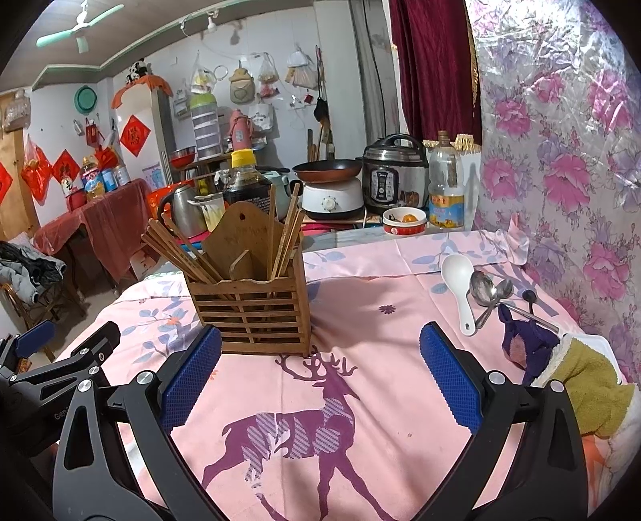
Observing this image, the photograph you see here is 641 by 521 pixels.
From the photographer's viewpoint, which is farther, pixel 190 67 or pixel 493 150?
pixel 190 67

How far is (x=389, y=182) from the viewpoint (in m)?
0.783

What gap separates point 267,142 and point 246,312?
87.79 inches

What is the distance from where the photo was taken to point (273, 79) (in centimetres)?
183.9

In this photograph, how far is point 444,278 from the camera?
40.3cm

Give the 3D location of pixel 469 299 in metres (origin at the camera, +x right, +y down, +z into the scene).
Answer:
(0.247, 0.071, 0.354)

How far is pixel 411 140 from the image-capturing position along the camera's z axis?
780 millimetres

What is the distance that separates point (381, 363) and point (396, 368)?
0.065 feet

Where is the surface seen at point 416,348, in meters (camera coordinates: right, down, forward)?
(0.122, 0.117, 0.283)

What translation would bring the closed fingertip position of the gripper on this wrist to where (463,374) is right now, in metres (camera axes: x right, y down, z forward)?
(0.045, 0.002, -0.066)

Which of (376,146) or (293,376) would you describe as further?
(376,146)

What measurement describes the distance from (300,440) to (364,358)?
129 mm

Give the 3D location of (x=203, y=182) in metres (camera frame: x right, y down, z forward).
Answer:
(-1.036, -0.655, 1.938)

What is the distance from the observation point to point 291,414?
0.220 metres

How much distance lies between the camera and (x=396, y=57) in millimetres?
878

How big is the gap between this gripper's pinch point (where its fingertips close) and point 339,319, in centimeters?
24.1

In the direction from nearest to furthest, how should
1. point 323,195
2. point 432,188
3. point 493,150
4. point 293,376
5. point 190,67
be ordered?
point 293,376 → point 493,150 → point 432,188 → point 323,195 → point 190,67

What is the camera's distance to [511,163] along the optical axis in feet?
1.356

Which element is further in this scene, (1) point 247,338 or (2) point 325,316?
(2) point 325,316

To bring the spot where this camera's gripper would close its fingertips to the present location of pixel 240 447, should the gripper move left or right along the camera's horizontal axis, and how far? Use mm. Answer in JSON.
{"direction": "left", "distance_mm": 81}

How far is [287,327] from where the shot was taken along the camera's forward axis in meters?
0.290

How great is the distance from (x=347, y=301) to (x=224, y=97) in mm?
2382

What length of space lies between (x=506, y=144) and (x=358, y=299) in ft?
1.611

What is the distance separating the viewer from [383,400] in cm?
22.2

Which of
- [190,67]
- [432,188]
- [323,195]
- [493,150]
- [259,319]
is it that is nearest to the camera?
[259,319]

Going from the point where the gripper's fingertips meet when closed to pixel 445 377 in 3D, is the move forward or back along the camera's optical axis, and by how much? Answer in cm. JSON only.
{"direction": "back", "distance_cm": 5.4}

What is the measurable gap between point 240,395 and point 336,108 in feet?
7.179
